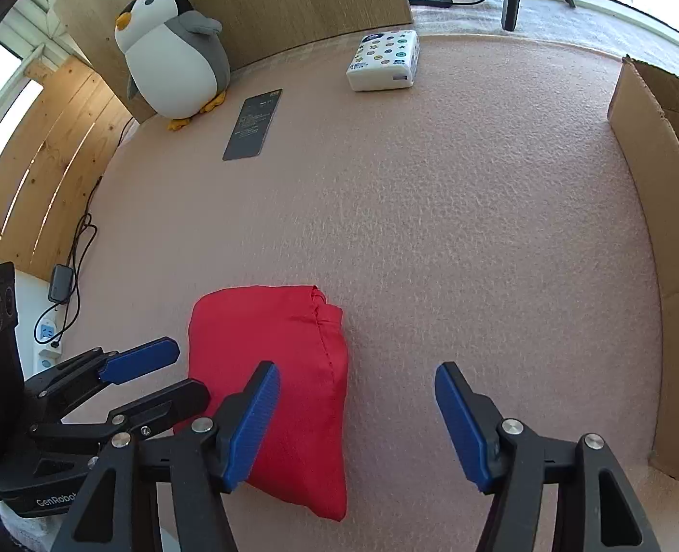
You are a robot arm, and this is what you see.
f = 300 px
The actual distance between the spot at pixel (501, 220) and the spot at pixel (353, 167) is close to 0.106 m.
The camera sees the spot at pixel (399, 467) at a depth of 0.134 m.
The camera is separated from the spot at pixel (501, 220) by 0.152 m.
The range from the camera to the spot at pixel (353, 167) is 0.202 m.
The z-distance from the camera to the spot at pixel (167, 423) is 0.116 m.
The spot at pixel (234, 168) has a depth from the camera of 0.256 m.
